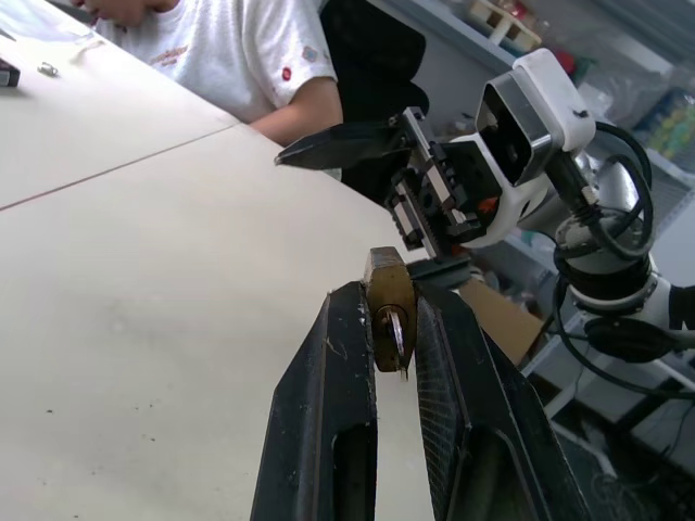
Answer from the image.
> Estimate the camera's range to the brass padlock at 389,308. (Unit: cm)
About 9.3 cm
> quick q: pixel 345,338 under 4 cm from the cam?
No
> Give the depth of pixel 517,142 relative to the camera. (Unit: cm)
About 19.2 cm
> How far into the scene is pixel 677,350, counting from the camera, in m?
About 0.337 m
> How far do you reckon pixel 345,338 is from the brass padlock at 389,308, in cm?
About 2.2 cm
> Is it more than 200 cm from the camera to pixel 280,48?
No
